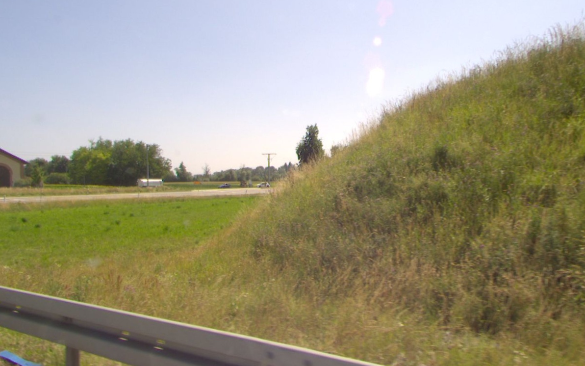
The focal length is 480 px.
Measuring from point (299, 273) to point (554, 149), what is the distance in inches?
214

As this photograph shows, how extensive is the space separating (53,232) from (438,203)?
31338 mm

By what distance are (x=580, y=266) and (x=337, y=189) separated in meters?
6.82

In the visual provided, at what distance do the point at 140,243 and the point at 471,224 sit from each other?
24.2m

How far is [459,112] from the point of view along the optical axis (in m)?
12.8

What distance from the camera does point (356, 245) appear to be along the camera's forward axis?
9.78 metres

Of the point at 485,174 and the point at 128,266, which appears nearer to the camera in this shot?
the point at 485,174

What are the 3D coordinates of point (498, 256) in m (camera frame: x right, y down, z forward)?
(3.08, 1.05, 6.90)

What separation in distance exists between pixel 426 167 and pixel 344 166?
4.04 meters

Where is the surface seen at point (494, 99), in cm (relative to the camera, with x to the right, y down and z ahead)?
(497, -196, 1144)

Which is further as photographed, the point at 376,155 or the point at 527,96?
the point at 376,155

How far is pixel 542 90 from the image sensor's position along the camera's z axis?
36.0 ft

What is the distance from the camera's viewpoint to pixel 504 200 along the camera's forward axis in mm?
8403

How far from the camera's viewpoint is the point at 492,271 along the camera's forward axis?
7028mm

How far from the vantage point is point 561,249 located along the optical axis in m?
6.44

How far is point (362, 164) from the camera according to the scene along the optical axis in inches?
538

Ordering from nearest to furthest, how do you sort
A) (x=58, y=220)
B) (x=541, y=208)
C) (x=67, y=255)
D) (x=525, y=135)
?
(x=541, y=208)
(x=525, y=135)
(x=67, y=255)
(x=58, y=220)

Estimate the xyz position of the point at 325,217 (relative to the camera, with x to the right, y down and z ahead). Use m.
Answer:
(0.88, 0.84, 12.25)

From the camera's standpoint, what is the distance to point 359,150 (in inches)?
586

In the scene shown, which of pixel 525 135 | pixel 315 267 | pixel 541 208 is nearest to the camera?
pixel 541 208

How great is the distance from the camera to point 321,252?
1049cm

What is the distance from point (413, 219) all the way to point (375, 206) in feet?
4.17
